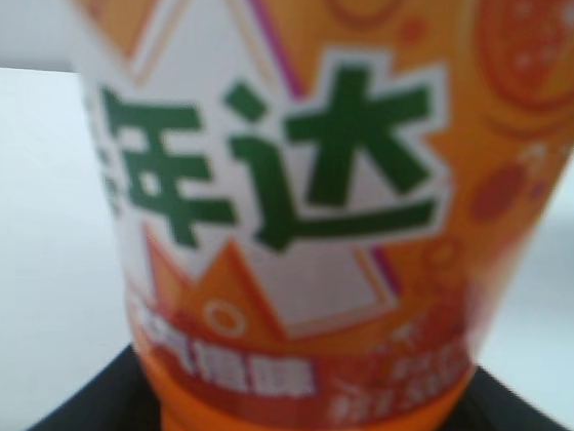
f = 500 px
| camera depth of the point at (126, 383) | 8.9 cm. |
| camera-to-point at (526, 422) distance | 7.7 cm. |
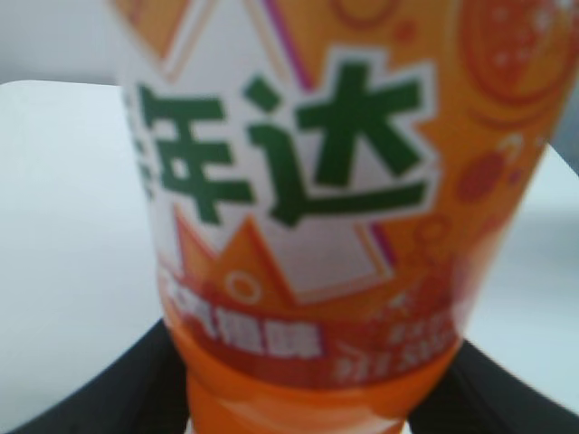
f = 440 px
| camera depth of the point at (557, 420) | 6.7 cm. |
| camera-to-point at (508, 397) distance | 7.4 cm. |
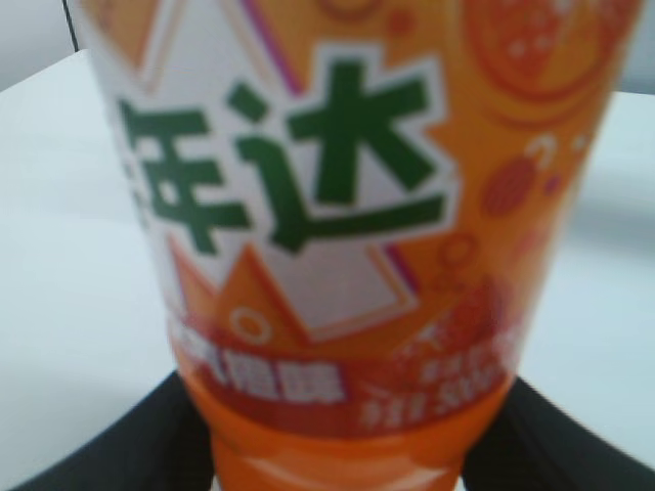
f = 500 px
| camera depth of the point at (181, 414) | 8.8 cm. |
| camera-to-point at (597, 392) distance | 22.1 cm. |
